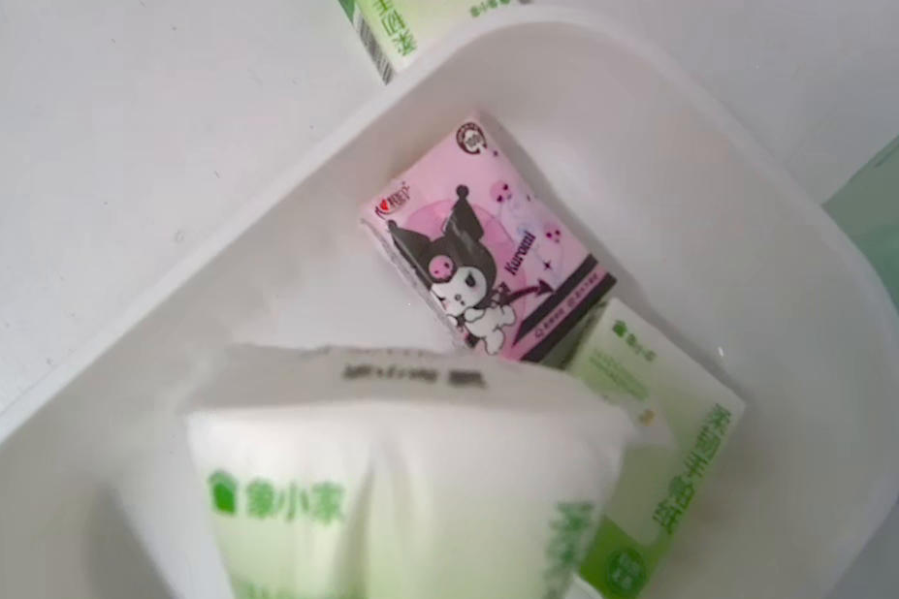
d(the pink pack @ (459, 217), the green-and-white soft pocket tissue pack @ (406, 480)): 5.8 inches.
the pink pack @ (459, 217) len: 2.8 inches.
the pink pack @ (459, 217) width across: 1.9 inches.
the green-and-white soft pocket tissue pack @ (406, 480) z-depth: 2.6 inches.
